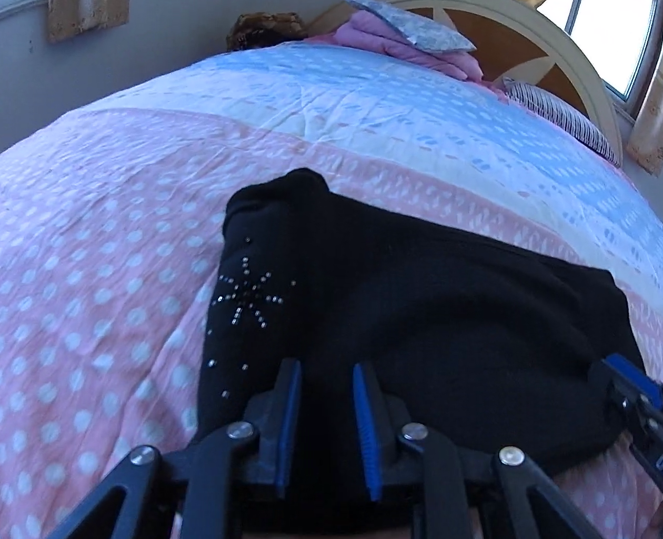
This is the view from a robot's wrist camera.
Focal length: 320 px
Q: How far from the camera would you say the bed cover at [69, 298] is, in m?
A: 0.131 meters
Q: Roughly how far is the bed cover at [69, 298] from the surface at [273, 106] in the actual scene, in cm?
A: 33.2 centimeters
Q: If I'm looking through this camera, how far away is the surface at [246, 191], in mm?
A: 167 millimeters
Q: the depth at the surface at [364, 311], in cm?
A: 14.2 centimeters
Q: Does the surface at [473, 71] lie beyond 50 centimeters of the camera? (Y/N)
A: Y
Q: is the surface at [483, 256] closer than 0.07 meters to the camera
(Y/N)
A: N
